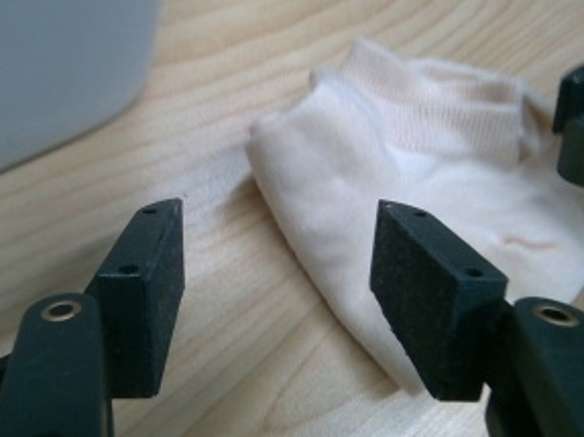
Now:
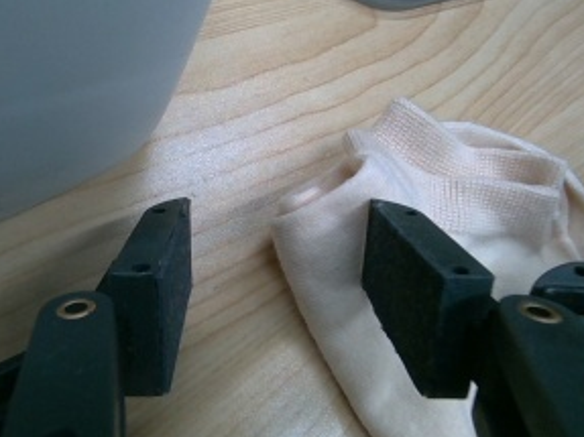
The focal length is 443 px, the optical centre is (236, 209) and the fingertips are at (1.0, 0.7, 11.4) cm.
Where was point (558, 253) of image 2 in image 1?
[531, 171]
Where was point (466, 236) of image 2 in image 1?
[432, 155]
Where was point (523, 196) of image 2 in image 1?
[484, 114]
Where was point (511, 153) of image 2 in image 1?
[472, 81]
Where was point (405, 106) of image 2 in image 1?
[367, 46]
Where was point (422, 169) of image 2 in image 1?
[387, 100]
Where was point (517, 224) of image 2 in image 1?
[484, 143]
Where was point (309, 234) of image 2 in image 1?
[281, 150]
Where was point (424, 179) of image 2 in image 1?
[389, 108]
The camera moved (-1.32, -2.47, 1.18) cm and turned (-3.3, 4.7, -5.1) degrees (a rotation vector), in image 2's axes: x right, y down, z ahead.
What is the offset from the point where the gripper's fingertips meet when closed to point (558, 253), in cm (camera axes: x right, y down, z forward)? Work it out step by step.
In image 1: (531, 171)
Lens distortion: small
With the camera's turn undone = (531, 171) rotated by (3.3, -4.7, 5.1) degrees = (486, 171)
Disparity in y = 171 - 253 = -82 px
Pixels from centre = 171 - 209 = -38 px
Depth = (focal length * move down - pixels from centre * move ahead) / disparity = (443 * (-2.47) - (-38) * 1.18) / (-82) = (-1094.21 - (-44.84)) / (-82) = -1049.37 / (-82) = 12.8 cm
Right of the camera = (x - centre x) * depth / focal length = (558 - 236) * 12.8 / 443 = 9.3 cm
Down from the camera = (y - centre y) * depth / focal length = (253 - 209) * 12.8 / 443 = 1.3 cm
From the fingertips = (right, down, depth) - fingertips = (9.3, 1.3, 12.8) - (1.0, 0.7, 11.4) = (8.3, 0.6, 1.4) cm
If I closed now, would that point be between the fingertips? no
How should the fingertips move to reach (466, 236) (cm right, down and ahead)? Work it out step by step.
In image 1: (432, 155)
Lens distortion: small
With the camera's turn undone = (432, 155) rotated by (3.3, -4.7, 5.1) degrees = (396, 147)
Disparity in y = 147 - 236 = -89 px
Pixels from centre = 147 - 209 = -62 px
Depth = (focal length * move down - pixels from centre * move ahead) / disparity = (443 * (-2.47) - (-62) * 1.18) / (-89) = (-1094.21 - (-73.16)) / (-89) = -1021.05 / (-89) = 11.5 cm
Right of the camera = (x - centre x) * depth / focal length = (466 - 236) * 11.5 / 443 = 6.0 cm
Down from the camera = (y - centre y) * depth / focal length = (236 - 209) * 11.5 / 443 = 0.7 cm
From the fingertips = (right, down, depth) - fingertips = (6.0, 0.7, 11.5) - (1.0, 0.7, 11.4) = (5.0, 0.0, 0.1) cm
If I closed now, would that point be between the fingertips? no
